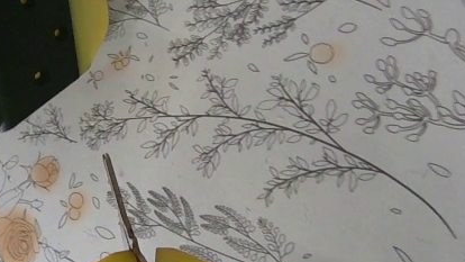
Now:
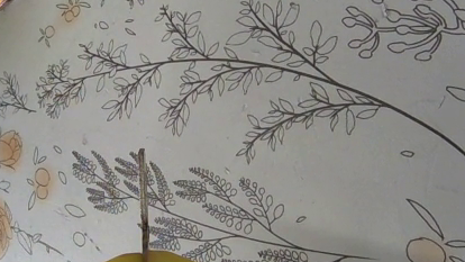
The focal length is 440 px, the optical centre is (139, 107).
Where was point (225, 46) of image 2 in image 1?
[255, 109]
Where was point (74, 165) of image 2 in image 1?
[108, 193]
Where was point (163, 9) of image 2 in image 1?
[205, 72]
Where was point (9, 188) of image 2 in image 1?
[41, 207]
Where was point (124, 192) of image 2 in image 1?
[153, 221]
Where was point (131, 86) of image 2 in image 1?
[170, 131]
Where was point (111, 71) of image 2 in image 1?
[153, 116]
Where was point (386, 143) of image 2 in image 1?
[380, 201]
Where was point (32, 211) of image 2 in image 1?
[61, 230]
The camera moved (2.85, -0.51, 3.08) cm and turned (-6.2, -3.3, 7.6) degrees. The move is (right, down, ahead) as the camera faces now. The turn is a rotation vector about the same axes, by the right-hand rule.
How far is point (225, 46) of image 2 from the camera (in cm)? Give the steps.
In image 1: (255, 109)
Lens distortion: small
Without the rotation = (255, 109) rotated by (6.2, 3.3, -7.6) degrees = (279, 43)
Disparity in x = 279 − 225 = 54 px
Pixels from centre = 279 − 139 = 140 px
Depth = (focal length × move right − pixels from centre × move ahead) / disparity = (440 × 2.85 − 140 × 3.08) / 54 = (1254 − 431.2) / 54 = 822.8 / 54 = 15.2 cm
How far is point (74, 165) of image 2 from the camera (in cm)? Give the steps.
In image 1: (108, 193)
Lens distortion: small
Without the rotation = (108, 193) rotated by (6.2, 3.3, -7.6) degrees = (142, 146)
Disparity in x = 142 − 74 = 68 px
Pixels from centre = 142 − 139 = 3 px
Depth = (focal length × move right − pixels from centre × move ahead) / disparity = (440 × 2.85 − 3 × 3.08) / 68 = (1254 − 9.24) / 68 = 1244.76 / 68 = 18.3 cm
